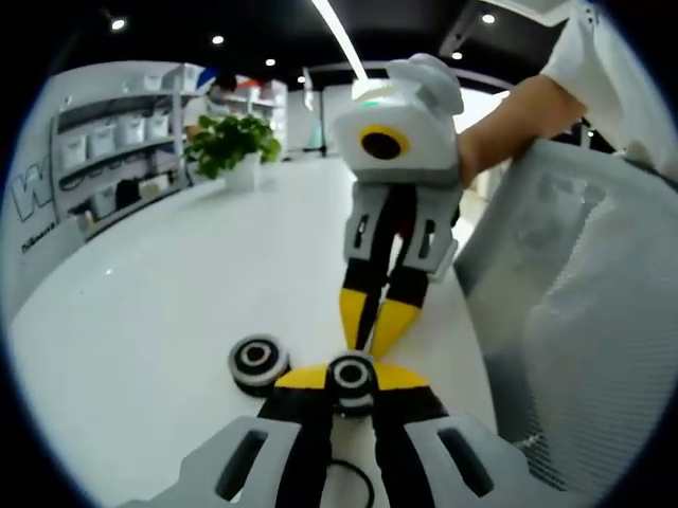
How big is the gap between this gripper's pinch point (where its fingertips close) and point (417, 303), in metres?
0.053

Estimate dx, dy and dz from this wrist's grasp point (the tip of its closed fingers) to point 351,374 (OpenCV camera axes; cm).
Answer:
(0.0, 0.7, 0.2)

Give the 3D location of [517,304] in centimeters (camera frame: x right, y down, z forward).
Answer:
(16.5, 4.2, 16.8)

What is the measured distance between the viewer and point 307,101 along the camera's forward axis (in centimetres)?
162.9

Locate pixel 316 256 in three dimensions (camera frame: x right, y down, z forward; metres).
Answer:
(-0.037, -0.005, 0.282)

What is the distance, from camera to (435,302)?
201 mm

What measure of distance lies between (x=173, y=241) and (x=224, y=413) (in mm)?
385

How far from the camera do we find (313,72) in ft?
12.402

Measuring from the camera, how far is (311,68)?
339.0 cm

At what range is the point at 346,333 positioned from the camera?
0.145m

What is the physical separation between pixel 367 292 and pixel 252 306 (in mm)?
119

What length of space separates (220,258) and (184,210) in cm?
46.4

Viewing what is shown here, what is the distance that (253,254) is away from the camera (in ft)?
0.957

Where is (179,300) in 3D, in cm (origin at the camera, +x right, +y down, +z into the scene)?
(-18.8, 4.5, 20.1)

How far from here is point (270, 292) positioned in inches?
8.59

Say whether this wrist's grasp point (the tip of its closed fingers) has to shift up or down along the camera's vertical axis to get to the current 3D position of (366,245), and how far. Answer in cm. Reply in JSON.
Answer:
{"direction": "up", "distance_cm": 6.9}

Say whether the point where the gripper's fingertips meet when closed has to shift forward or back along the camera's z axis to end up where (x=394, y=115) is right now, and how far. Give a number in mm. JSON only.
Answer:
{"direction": "back", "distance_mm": 21}

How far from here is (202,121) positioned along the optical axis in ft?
1.784

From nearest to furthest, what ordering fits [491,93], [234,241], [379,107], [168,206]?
[379,107], [234,241], [168,206], [491,93]

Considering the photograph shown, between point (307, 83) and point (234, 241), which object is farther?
point (307, 83)

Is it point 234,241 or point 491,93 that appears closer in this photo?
point 234,241

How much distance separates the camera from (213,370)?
0.132 meters

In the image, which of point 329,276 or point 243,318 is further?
point 329,276

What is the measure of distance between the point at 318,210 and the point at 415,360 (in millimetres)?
372

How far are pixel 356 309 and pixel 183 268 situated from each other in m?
0.266

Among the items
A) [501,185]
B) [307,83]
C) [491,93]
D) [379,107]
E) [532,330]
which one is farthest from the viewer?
[491,93]

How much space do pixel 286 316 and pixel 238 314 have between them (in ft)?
0.155
